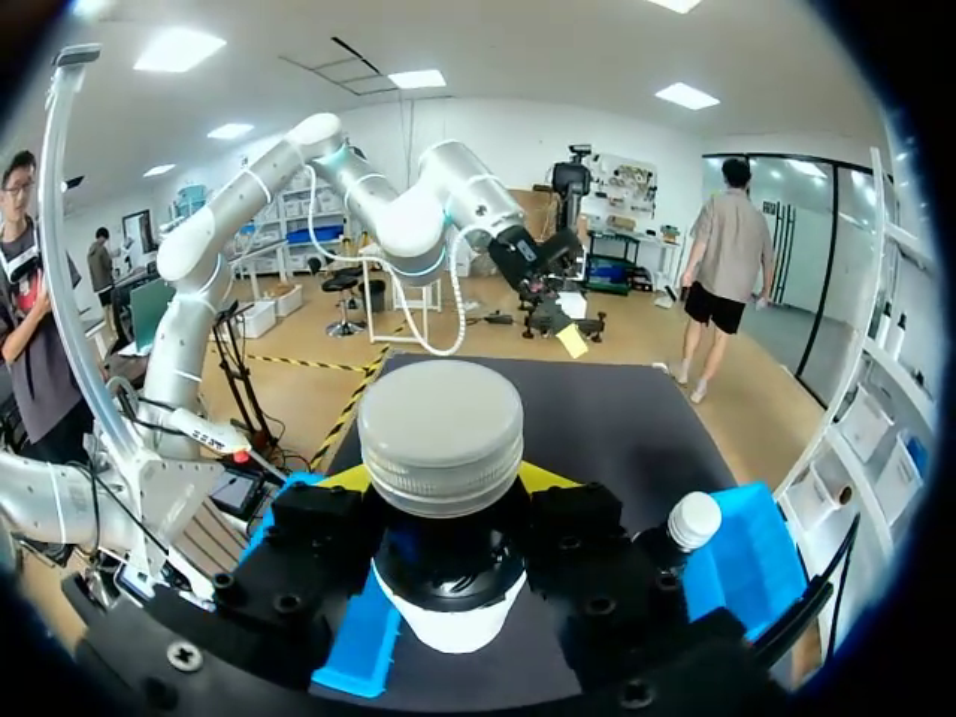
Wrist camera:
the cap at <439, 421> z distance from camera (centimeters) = 7.5
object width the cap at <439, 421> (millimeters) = 40
